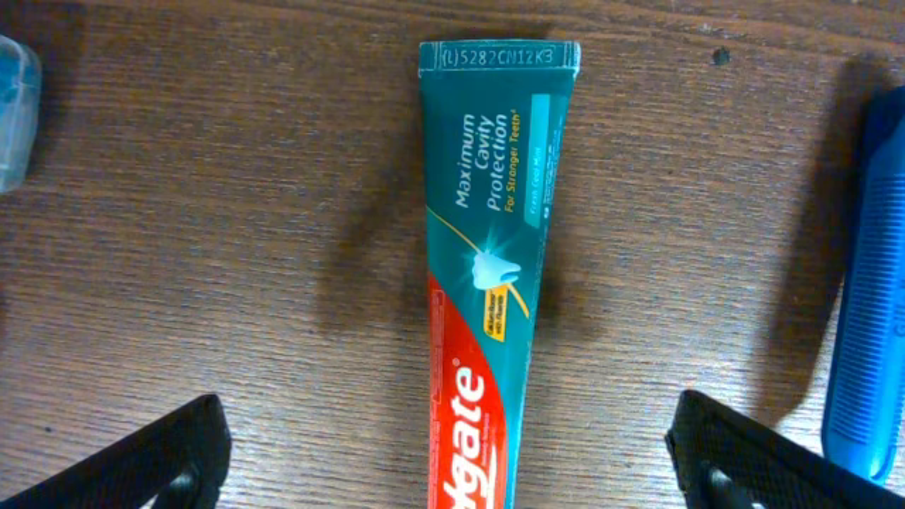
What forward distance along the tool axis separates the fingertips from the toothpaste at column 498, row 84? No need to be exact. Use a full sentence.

The axial distance from the jaws to the toothpaste at column 498, row 84 is 0.03 m.

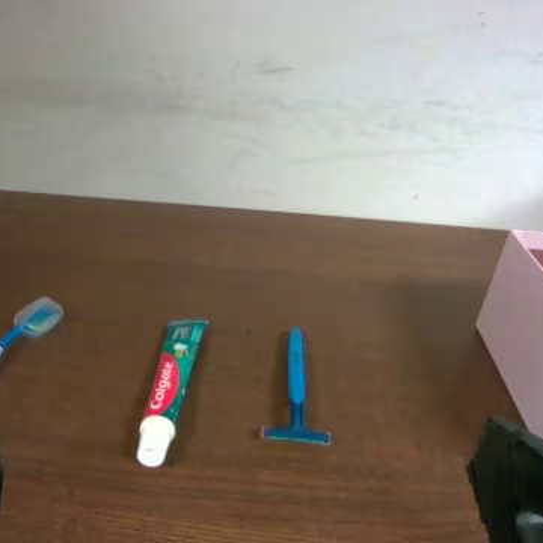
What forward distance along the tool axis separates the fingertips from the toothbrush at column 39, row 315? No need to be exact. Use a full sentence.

The axial distance from the jaws to the toothbrush at column 39, row 315 is 0.26 m.

